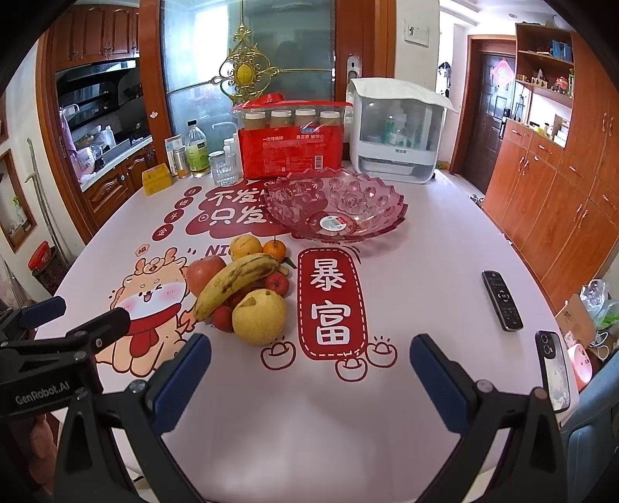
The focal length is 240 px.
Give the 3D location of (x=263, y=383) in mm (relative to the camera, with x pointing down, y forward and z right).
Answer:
(140, 255, -56)

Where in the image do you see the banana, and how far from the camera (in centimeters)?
(236, 280), 29.9 centimeters

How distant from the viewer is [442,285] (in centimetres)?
36.0

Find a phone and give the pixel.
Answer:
(553, 369)

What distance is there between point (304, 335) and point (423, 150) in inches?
22.93

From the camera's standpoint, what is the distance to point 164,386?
67mm

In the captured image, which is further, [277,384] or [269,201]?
[269,201]

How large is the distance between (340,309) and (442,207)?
1.421 feet

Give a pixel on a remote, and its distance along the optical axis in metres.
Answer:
[502,300], 0.308 metres

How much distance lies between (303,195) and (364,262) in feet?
0.712

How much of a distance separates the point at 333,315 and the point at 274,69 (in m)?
0.759

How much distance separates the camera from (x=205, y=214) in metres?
0.521

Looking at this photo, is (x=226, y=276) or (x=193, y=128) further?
(x=193, y=128)

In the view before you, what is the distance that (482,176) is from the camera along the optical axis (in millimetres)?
2299

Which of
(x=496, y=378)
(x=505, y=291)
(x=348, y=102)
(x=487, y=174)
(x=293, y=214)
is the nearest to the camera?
(x=496, y=378)

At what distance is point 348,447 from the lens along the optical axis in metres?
0.199

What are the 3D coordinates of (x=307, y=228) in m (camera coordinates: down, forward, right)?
(-0.075, 0.462, -0.005)

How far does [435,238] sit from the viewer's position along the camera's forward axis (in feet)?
1.478

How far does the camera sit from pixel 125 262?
1.325ft

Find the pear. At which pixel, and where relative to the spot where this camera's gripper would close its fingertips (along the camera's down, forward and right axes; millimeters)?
[259,317], offset (22, 134, -60)

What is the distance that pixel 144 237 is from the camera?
1.523 ft
